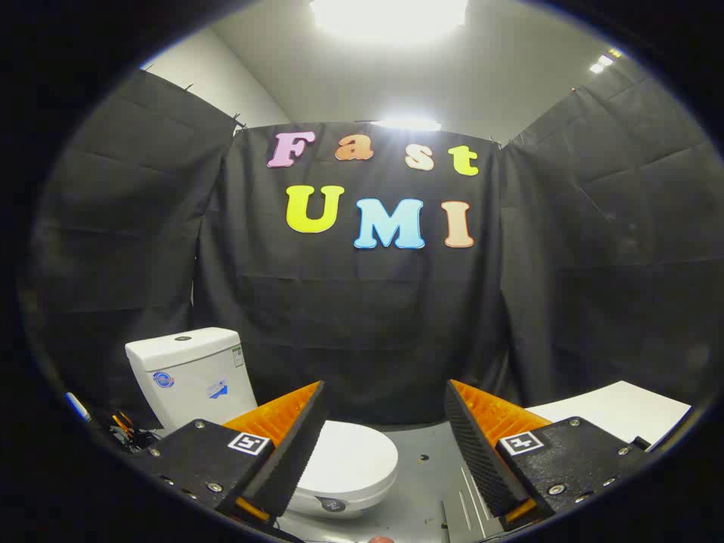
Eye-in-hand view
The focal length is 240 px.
Of the point at x=311, y=379 and the point at x=424, y=125, the one farther from the camera is the point at x=424, y=125.
From the point at x=311, y=379 to the point at x=400, y=253 it is ninety-four centimetres.
From the lens, the point at x=461, y=155 is about one hundred thirty-three centimetres away.
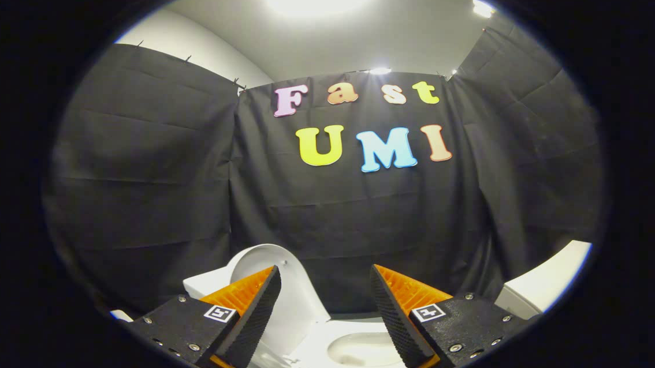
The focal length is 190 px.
From the point at x=321, y=191 to the point at x=282, y=235 it is twenty centimetres.
From the lens, the point at x=398, y=84 is about fifty-seven centimetres away.
